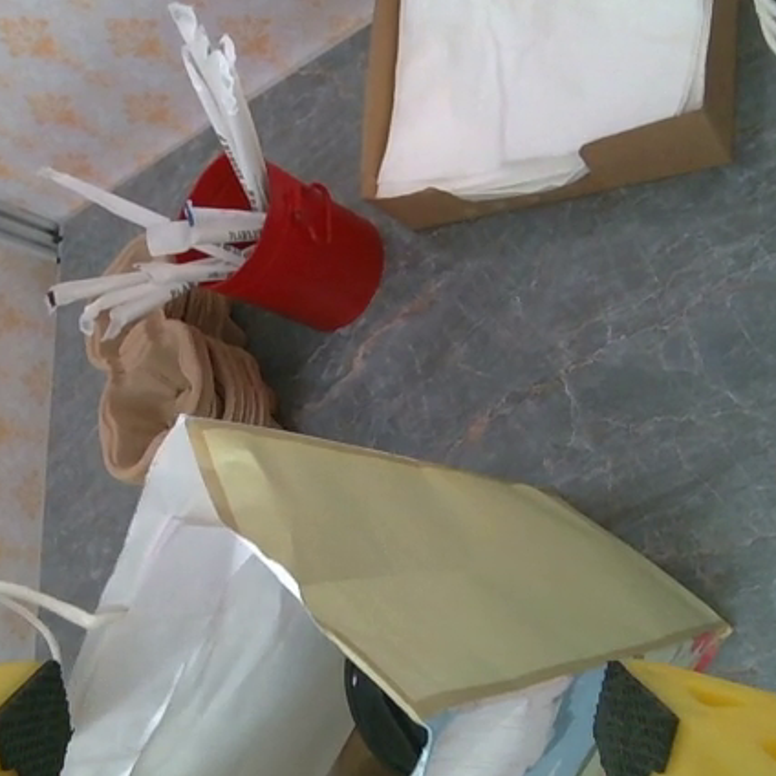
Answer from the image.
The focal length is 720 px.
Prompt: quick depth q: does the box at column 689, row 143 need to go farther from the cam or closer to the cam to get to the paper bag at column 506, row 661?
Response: closer

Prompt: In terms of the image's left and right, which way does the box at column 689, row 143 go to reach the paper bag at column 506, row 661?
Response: left

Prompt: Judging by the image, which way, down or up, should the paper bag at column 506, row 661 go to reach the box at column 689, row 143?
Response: up

